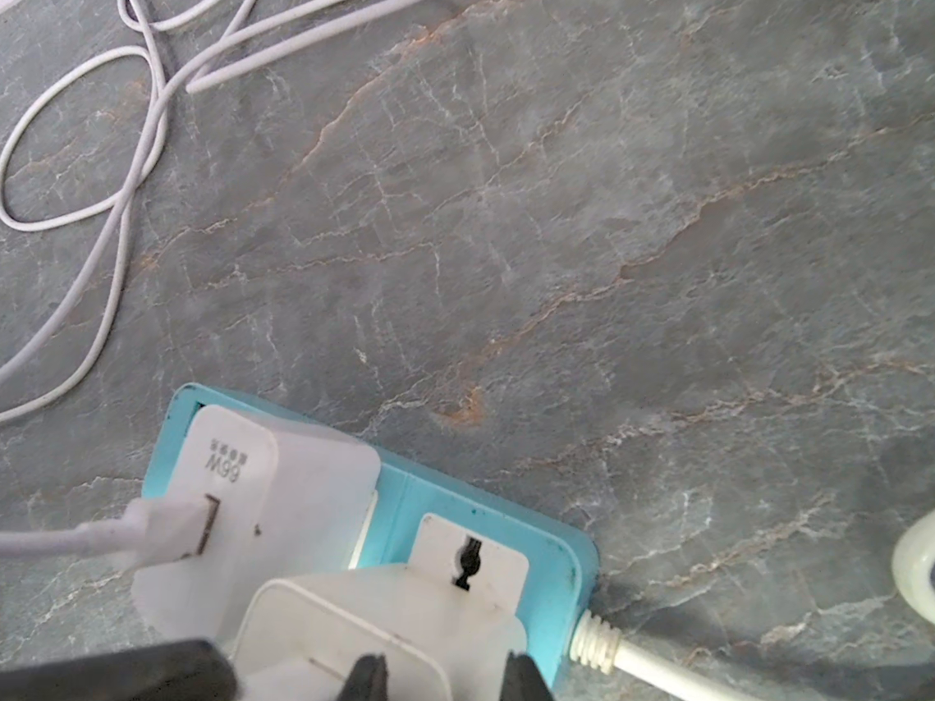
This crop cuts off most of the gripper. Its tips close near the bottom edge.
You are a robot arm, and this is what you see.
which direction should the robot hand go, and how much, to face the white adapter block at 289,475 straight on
Jog 0.036 m to the left and 0.010 m up.
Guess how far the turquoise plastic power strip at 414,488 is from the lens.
Maybe 0.157 m.
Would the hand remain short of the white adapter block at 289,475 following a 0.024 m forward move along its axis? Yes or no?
Yes.
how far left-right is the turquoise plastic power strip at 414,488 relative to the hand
Should be 0.007 m to the left.
